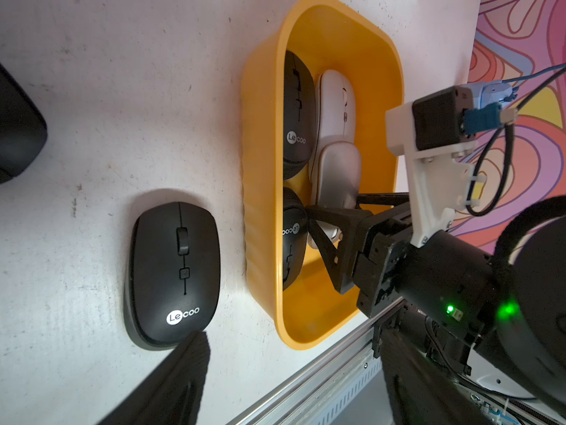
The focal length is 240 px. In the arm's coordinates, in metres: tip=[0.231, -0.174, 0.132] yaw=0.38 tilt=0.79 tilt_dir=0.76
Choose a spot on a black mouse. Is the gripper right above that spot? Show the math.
Black mouse: at (174, 270)
Going straight down, the gripper lands at: (198, 268)
Offset right in the picture ≈ -0.014 m
Offset up in the picture ≈ 0.003 m
Picture right, in the arm's axes = (cos(yaw), sin(yaw)) = (cos(0.38), sin(0.38)) = (0.929, 0.371)
Picture up, in the arm's axes = (-sin(yaw), cos(yaw)) = (-0.371, 0.929)
Move = offset right · picture right + offset up · picture up = -0.014 · (0.929, 0.371) + 0.003 · (-0.371, 0.929) = (-0.014, -0.002) m
Target = tip + move = (0.231, -0.174) + (-0.014, -0.002) = (0.217, -0.176) m
Distance to move = √((-0.014)² + (-0.002)²) = 0.014 m
Lined up (within 0.02 m)? 0.014 < 0.02, so yes
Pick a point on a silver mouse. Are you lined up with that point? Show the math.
Silver mouse: at (339, 173)
Going straight down, the gripper lands at: (198, 268)
Offset right in the picture ≈ 0.144 m
Offset up in the picture ≈ 0.053 m
Picture right, in the arm's axes = (cos(yaw), sin(yaw)) = (cos(0.38), sin(0.38)) = (0.929, 0.371)
Picture up, in the arm's axes = (-sin(yaw), cos(yaw)) = (-0.371, 0.929)
Move = offset right · picture right + offset up · picture up = 0.144 · (0.929, 0.371) + 0.053 · (-0.371, 0.929) = (0.114, 0.103) m
Target = tip + move = (0.231, -0.174) + (0.114, 0.103) = (0.345, -0.071) m
Distance to move = √(0.114² + 0.103²) = 0.154 m
Lined up (within 0.02 m)? 0.154 ≥ 0.02, so no
